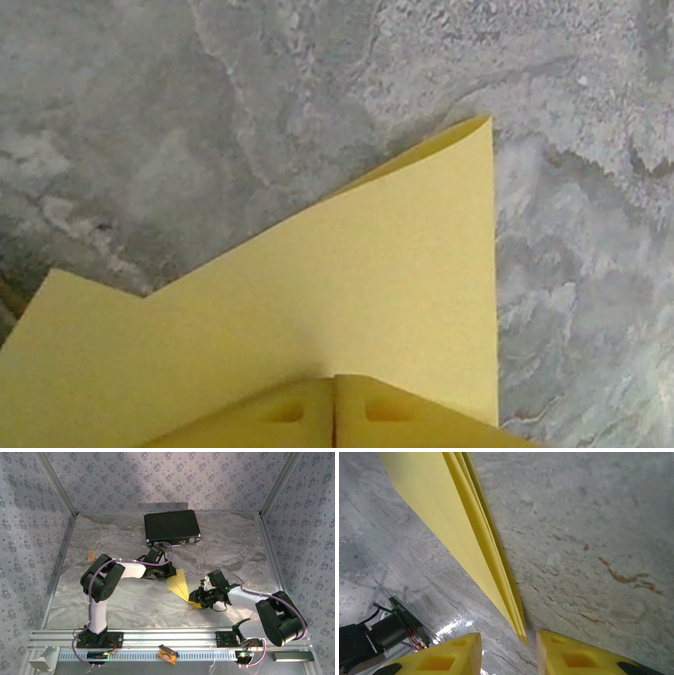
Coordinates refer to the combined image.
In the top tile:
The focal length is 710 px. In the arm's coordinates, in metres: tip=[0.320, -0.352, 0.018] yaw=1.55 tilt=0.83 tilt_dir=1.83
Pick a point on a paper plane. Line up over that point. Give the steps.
Paper plane: pixel (329, 276)
Where the gripper would land: (312, 407)
Error right in the picture ≈ 0.001 m
Error up in the picture ≈ 0.020 m
Picture right, in the arm's axes = (cos(yaw), sin(yaw)) = (cos(1.55), sin(1.55)) = (0.021, 1.000)
Picture up, in the arm's axes = (-sin(yaw), cos(yaw)) = (-1.000, 0.021)
Move = error right × picture right + error up × picture up = 0.001 × (0.021, 1.000) + 0.020 × (-1.000, 0.021) = (-0.020, 0.001) m
Target = tip + move = (0.320, -0.352) + (-0.020, 0.001) = (0.300, -0.351) m
Length of the move = √((-0.020)² + 0.001²) = 0.02002 m
Already lined up (within 0.02 m)? 0.02002 ≥ 0.02, so no
